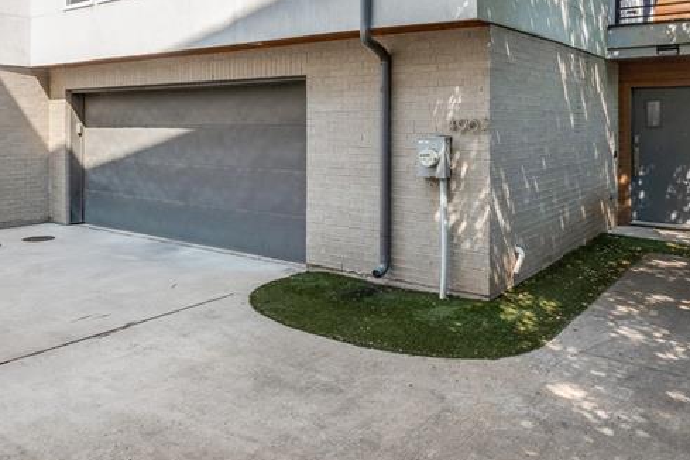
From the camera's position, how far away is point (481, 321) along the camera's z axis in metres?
5.44

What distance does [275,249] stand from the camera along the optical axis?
752 centimetres

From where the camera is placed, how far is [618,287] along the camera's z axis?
21.9 ft

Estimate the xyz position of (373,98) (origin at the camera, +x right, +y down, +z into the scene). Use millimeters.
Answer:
(284, -1430, 6308)

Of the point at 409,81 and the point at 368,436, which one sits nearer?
the point at 368,436

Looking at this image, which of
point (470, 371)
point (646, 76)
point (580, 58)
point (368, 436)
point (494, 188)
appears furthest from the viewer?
point (646, 76)

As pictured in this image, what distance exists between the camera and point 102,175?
9.33 meters

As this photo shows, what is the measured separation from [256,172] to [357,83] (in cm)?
192

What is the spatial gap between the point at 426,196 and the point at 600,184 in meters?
4.17

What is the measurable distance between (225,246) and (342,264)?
201 centimetres

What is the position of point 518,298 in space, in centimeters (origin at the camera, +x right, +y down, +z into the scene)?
(164, 60, 613)

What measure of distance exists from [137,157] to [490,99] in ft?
18.0

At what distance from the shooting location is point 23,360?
14.2 feet

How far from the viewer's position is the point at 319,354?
4.64m

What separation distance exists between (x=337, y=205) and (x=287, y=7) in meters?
2.22

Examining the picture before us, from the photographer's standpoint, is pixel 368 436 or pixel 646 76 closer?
pixel 368 436

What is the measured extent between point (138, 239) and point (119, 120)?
6.28ft

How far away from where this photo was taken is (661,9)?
1000 centimetres

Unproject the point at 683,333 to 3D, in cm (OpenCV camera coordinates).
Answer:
(270, 78, 532)

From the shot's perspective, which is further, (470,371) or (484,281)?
(484,281)

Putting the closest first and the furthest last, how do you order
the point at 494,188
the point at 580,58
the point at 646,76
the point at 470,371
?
1. the point at 470,371
2. the point at 494,188
3. the point at 580,58
4. the point at 646,76

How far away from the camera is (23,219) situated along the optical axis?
30.8ft

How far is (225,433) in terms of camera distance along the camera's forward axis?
137 inches
